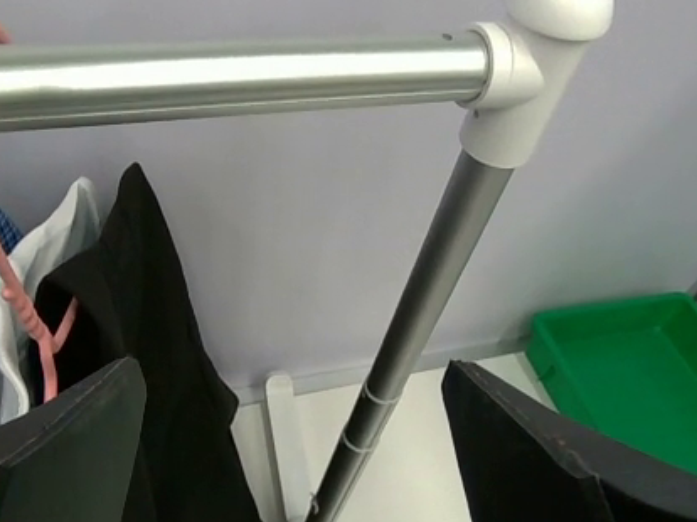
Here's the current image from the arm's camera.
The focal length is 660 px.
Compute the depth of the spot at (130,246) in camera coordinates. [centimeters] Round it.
34 cm
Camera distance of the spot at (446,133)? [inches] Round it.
21 in
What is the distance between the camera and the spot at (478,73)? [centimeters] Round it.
19 cm
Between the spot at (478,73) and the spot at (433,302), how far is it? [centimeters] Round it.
12 cm
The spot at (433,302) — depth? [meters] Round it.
0.29 m
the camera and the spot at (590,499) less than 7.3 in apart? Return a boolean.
True
